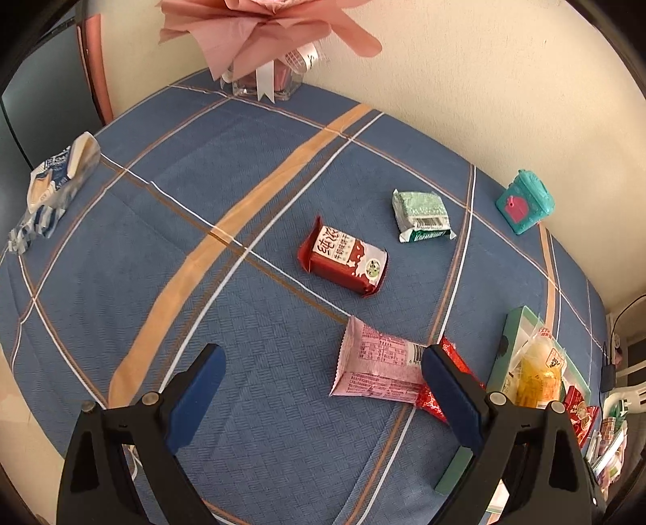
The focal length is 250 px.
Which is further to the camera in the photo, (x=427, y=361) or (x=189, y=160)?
(x=189, y=160)

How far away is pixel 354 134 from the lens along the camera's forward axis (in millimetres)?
324

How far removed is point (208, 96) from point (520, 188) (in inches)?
21.58

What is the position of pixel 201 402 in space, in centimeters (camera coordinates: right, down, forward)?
(-4.5, 4.7, 7.7)

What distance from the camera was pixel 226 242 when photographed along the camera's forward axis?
0.22 metres

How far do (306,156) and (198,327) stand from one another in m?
0.23

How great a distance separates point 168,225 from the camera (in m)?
0.21

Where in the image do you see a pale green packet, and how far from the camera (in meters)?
(422, 214), 0.248 meters

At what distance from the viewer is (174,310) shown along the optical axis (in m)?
0.18

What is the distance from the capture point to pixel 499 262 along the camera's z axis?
275 millimetres

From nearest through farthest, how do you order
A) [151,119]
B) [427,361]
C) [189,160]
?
[427,361]
[189,160]
[151,119]

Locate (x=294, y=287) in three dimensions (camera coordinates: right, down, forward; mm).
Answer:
(-24, 8, 214)

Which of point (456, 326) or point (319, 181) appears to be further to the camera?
point (319, 181)

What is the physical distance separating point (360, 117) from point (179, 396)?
438 mm

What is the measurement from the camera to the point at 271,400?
173mm

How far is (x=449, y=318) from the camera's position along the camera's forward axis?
0.23 meters

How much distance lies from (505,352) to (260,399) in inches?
9.89

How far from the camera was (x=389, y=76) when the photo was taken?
1.125 feet

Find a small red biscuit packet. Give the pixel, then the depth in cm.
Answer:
(343, 263), 20.6 cm

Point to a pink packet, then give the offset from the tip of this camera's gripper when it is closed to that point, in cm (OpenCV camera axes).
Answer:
(376, 364), offset (3.9, 2.7, 3.8)
